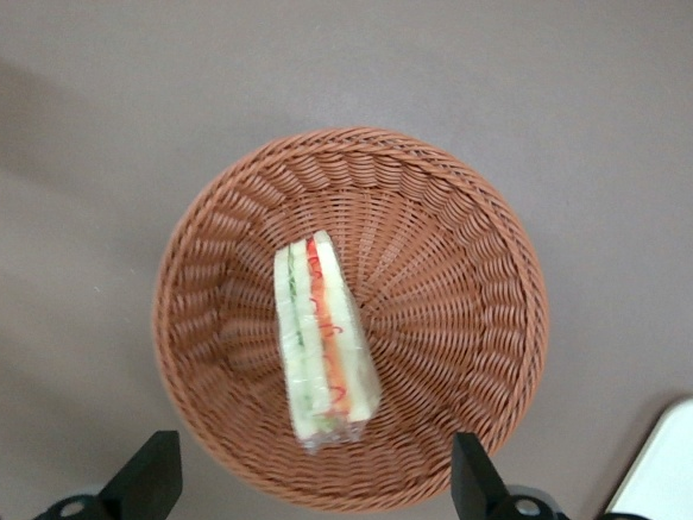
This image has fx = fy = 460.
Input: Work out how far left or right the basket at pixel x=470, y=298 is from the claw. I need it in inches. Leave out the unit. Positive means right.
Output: +4.3
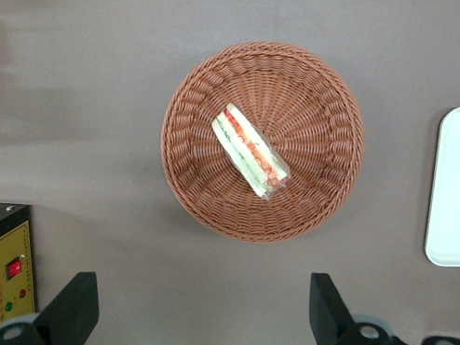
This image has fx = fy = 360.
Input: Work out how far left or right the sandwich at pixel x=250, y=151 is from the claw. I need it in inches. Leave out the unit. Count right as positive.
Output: +1.4
